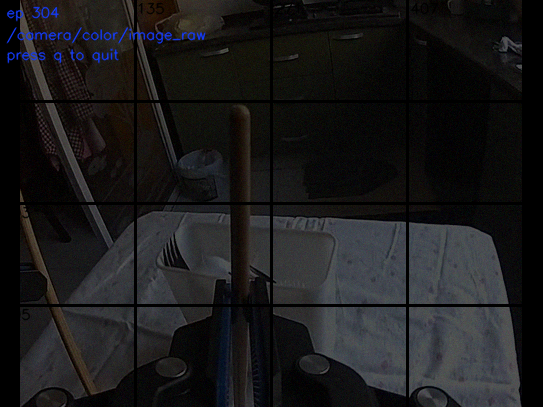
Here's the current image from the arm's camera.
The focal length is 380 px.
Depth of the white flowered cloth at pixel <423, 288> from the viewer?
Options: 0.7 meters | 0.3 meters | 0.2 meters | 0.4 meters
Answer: 0.4 meters
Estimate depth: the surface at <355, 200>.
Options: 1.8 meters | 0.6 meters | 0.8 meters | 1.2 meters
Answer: 1.8 meters
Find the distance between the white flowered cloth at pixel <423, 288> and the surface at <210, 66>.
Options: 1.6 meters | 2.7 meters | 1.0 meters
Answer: 1.6 meters
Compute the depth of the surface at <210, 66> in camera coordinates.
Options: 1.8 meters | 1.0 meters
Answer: 1.8 meters
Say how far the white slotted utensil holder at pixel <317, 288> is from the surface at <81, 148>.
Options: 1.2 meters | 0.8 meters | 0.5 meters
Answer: 1.2 meters
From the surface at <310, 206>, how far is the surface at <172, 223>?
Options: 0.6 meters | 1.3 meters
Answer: 1.3 meters
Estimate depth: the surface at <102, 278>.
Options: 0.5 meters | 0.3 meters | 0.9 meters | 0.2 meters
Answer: 0.5 meters
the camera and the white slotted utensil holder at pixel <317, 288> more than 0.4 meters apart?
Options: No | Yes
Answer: No
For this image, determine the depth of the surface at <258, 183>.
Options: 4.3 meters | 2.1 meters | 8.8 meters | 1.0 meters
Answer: 2.1 meters
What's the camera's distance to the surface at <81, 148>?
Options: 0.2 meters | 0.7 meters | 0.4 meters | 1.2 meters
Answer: 1.2 meters
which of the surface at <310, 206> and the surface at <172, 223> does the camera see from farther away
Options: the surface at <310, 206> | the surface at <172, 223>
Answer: the surface at <310, 206>
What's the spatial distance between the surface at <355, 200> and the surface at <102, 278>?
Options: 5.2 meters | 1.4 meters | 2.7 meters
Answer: 1.4 meters
